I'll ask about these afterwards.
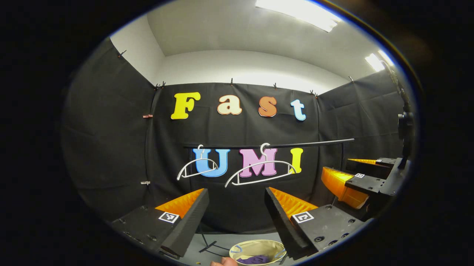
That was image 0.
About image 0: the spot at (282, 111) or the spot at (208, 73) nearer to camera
The spot at (282, 111)
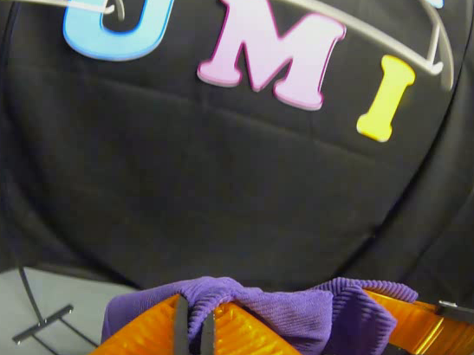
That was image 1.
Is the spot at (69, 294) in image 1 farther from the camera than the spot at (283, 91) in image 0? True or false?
False
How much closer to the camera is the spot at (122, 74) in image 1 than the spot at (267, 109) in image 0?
492 mm
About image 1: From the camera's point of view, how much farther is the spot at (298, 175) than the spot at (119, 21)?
186 mm
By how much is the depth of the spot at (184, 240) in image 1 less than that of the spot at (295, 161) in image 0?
124 mm
